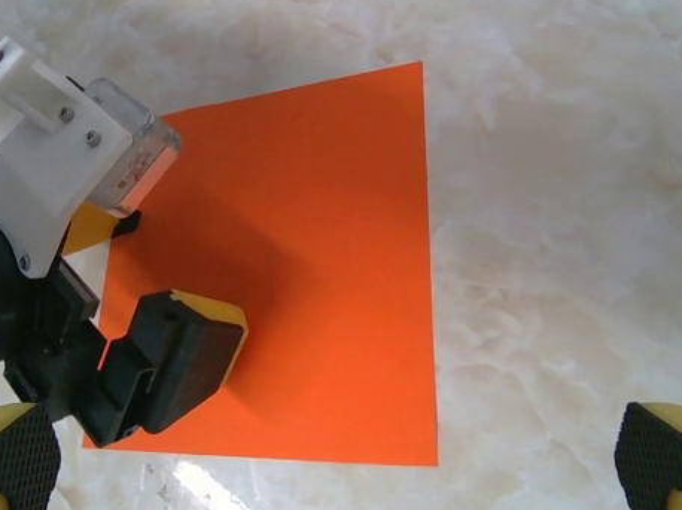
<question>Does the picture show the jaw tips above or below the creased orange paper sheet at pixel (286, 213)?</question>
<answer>below</answer>
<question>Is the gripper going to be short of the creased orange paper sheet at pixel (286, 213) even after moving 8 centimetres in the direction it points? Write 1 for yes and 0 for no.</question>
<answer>1</answer>
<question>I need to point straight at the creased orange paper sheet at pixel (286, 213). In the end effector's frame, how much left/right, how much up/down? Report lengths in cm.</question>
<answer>2.6 centimetres to the left; 6.4 centimetres down</answer>
